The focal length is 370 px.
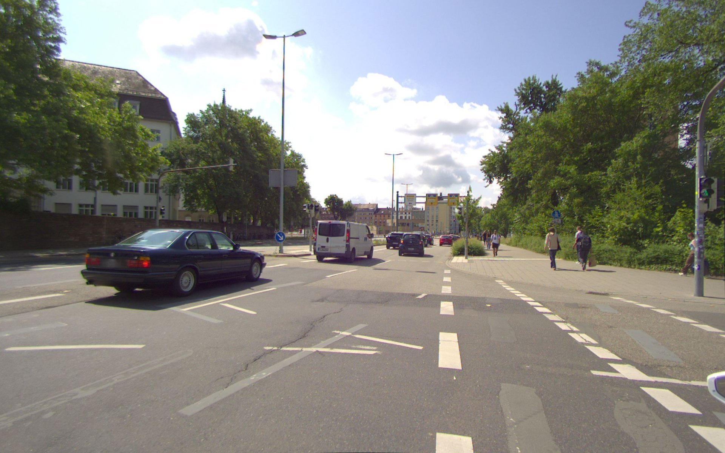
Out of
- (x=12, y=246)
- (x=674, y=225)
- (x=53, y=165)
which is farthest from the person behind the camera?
(x=12, y=246)

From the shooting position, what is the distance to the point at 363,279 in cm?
1137

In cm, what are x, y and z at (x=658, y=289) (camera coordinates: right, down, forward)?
(846, 166, 1072)

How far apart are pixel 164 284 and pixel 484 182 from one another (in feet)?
140

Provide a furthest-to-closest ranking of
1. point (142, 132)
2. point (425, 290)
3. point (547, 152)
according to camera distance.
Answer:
point (547, 152), point (142, 132), point (425, 290)

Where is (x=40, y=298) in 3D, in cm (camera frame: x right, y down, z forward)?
(-618, 127, 707)

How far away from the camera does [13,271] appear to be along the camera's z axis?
1121cm

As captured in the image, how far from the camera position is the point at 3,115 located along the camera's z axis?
1715cm

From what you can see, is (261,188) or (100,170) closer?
(100,170)

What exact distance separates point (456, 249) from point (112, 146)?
23.2 meters

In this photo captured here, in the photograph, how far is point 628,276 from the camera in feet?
42.7

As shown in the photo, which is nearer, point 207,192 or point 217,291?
point 217,291

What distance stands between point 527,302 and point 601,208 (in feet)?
50.5

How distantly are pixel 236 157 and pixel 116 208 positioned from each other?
57.8 feet

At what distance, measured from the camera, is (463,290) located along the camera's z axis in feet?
31.3

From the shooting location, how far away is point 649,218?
56.6ft

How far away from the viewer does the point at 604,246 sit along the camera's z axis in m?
17.9

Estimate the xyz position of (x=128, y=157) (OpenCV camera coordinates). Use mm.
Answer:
(-15468, -4515, 24289)

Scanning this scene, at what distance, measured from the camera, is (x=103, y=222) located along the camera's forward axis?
1130 inches

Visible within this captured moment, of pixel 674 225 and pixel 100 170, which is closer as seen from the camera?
pixel 674 225

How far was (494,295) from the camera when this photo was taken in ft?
28.4

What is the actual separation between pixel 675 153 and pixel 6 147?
38646 mm

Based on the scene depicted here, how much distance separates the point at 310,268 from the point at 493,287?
6578 mm
